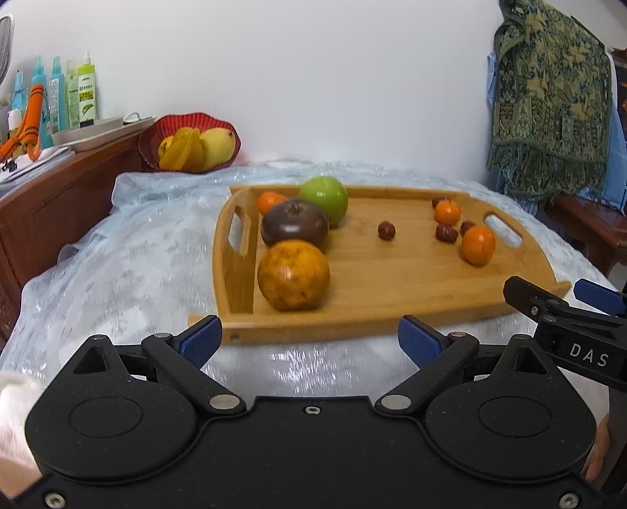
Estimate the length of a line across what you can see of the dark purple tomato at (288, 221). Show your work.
Real size ~ 6.4 cm
Edges: (261, 220), (329, 224)
Size in the image = sqrt((329 - 261)**2 + (224 - 220)**2) = 68 px
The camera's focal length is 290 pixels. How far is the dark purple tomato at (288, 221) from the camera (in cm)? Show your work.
Distance from the camera = focal length * real size / size in the image = 290 * 6.4 / 68 = 27.3 cm
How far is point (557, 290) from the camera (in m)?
0.228
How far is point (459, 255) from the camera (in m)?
0.305
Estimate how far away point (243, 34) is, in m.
0.554
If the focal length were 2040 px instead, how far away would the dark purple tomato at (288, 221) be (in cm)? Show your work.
Distance from the camera = focal length * real size / size in the image = 2040 * 6.4 / 68 = 192.0 cm
